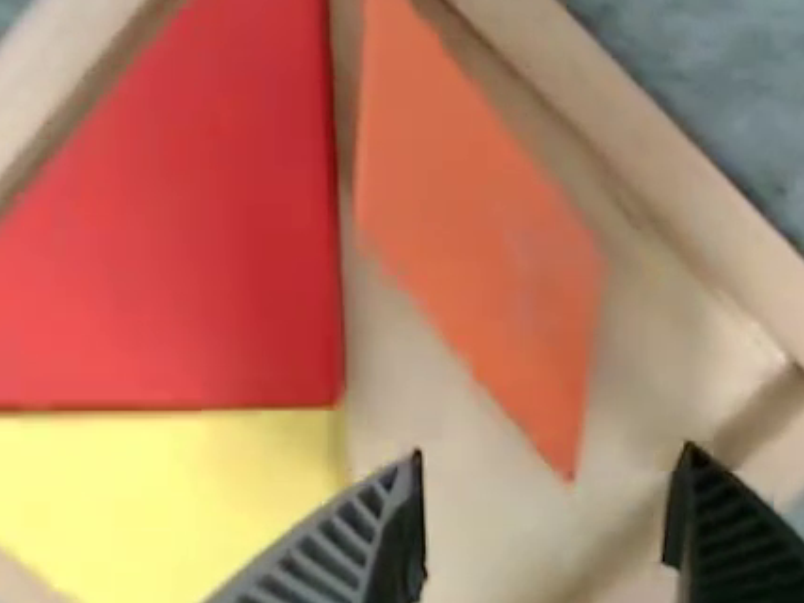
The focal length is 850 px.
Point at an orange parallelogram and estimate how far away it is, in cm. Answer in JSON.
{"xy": [479, 257], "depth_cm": 11.6}
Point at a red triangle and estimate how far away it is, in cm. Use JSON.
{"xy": [177, 219], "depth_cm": 11.5}
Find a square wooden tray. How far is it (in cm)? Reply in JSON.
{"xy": [684, 181], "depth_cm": 11.6}
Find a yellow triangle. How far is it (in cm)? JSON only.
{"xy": [140, 502], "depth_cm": 12.5}
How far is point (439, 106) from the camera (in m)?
0.11
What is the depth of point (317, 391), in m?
0.12
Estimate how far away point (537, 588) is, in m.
0.14
